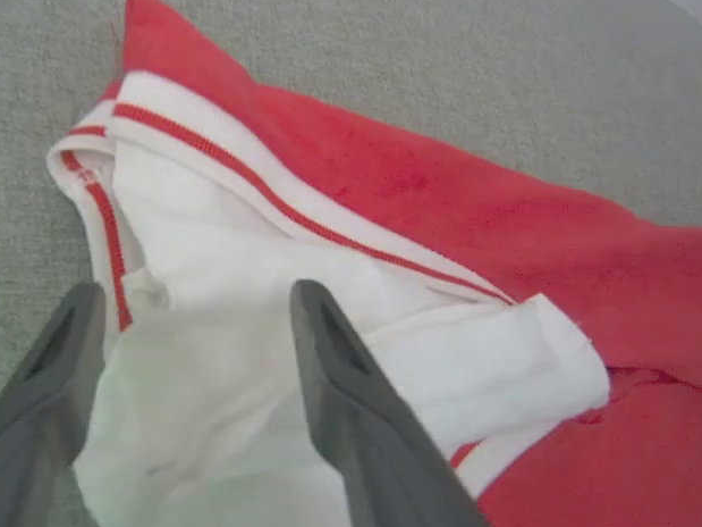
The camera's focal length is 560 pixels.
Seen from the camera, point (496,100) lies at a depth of 257 millimetres.
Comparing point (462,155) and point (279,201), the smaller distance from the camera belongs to point (279,201).
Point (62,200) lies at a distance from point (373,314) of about 85 millimetres.
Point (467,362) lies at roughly 155 millimetres from the camera.
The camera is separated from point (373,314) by 153 millimetres.
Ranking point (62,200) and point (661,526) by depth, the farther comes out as point (661,526).
